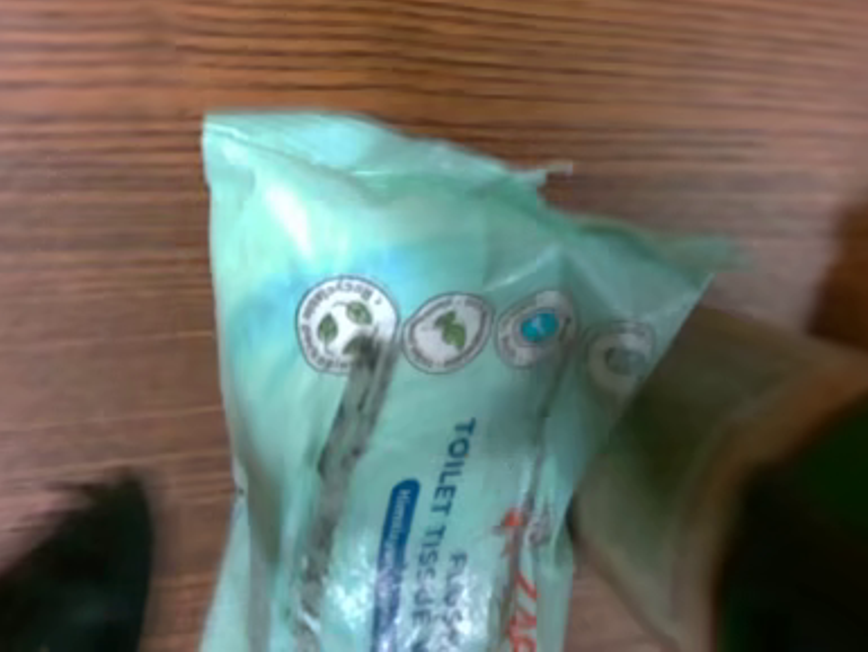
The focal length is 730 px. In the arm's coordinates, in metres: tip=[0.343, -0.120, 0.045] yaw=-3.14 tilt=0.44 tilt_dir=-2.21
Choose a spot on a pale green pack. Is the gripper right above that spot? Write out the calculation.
Pale green pack: at (391, 242)
Going straight down, the gripper lands at: (412, 431)
Error right in the picture ≈ -0.003 m
Error up in the picture ≈ 0.032 m
Picture right, in the arm's axes = (cos(yaw), sin(yaw)) = (cos(-3.14), sin(-3.14)) = (-1.000, -0.002)
Picture up, in the arm's axes = (-sin(yaw), cos(yaw)) = (0.002, -1.000)
Move = error right · picture right + error up · picture up = -0.003 · (-1.000, -0.002) + 0.032 · (0.002, -1.000) = (0.003, -0.032) m
Target = tip + move = (0.343, -0.120) + (0.003, -0.032) = (0.346, -0.152) m
Length of the move = √(0.003² + (-0.032)²) = 0.032 m
Lined up (within 0.02 m)? 0.032 ≥ 0.02, so no
